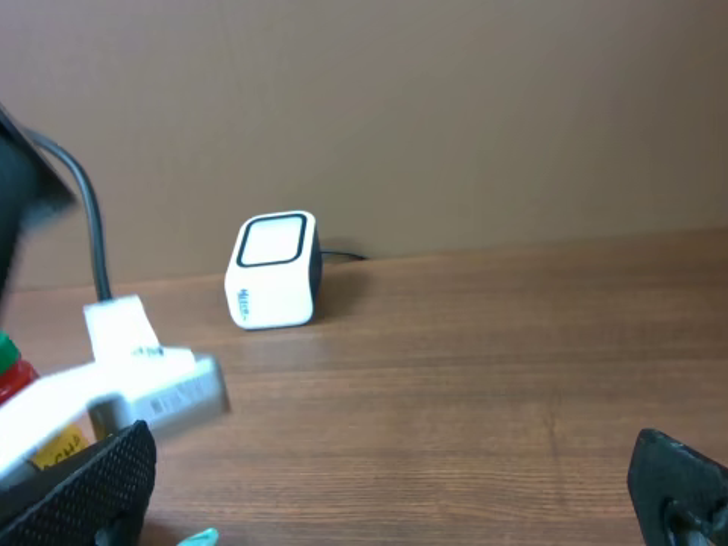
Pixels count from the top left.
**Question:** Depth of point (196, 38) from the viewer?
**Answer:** By my estimate, point (196, 38) is 22.0 inches from the camera.

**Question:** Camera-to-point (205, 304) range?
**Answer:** The camera sees point (205, 304) at a depth of 23.9 inches.

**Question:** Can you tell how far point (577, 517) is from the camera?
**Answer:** Along the camera's viewing axis, point (577, 517) is 10.7 inches out.

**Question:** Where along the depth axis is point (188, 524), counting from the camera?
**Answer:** Point (188, 524) lies at roughly 12.5 inches from the camera.

